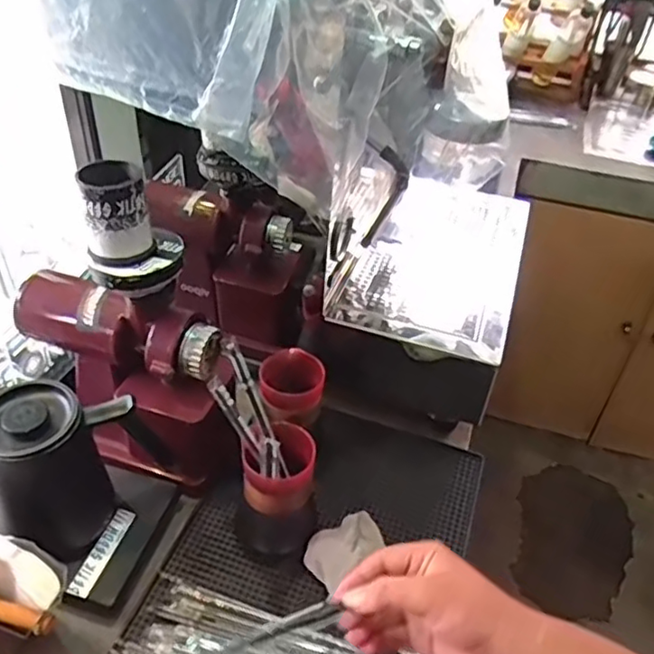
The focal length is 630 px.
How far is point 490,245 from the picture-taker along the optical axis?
3.392 feet

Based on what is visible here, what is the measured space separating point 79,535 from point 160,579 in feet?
0.301

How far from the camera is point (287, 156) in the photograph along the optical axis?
1164 millimetres

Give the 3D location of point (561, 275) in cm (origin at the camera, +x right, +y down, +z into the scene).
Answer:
(60.1, -13.3, 161.4)

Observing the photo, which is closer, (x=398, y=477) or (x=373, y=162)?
(x=373, y=162)

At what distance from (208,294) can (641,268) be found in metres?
1.146

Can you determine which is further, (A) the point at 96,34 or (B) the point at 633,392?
(B) the point at 633,392

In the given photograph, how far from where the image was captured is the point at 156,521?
2.202 ft

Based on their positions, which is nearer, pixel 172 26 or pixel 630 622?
pixel 172 26

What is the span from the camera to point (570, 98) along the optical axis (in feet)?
6.258

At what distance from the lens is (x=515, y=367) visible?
1849 millimetres

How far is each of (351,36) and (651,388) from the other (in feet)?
5.054

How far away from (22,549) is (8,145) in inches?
81.44

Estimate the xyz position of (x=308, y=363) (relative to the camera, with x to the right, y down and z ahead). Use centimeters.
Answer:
(-2.1, 4.1, 70.8)

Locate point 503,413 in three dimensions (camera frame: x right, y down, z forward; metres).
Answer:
(0.545, 0.266, 1.944)

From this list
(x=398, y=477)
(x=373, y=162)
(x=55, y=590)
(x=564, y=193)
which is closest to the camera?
(x=55, y=590)

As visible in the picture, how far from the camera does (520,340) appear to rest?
5.895 feet

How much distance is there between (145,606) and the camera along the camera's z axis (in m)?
0.613

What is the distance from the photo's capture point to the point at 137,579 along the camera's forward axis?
634 mm

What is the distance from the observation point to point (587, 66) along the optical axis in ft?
6.116

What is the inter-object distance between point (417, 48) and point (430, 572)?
0.448m

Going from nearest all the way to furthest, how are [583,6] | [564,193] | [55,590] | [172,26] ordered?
1. [55,590]
2. [172,26]
3. [564,193]
4. [583,6]

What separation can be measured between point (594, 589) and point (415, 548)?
1.292m
